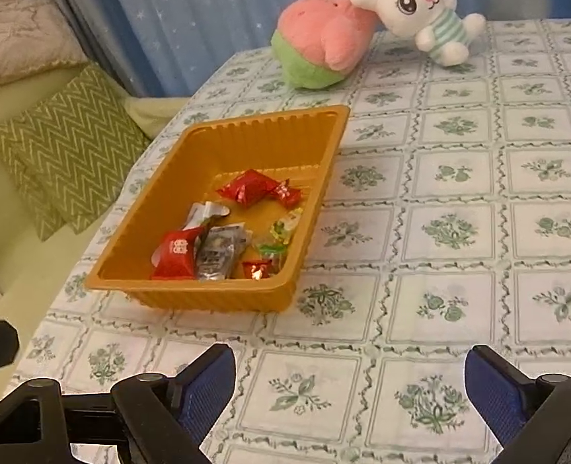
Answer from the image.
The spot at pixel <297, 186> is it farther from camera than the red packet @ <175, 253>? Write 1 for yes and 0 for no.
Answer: 1
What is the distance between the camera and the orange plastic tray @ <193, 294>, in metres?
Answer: 0.422 m
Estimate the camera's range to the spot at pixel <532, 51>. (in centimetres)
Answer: 65.6 cm
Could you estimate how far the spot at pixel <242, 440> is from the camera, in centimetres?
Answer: 34.8 cm
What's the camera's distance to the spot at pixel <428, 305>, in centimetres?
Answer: 38.7 cm
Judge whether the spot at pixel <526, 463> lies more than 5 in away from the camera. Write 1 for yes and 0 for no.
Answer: 0
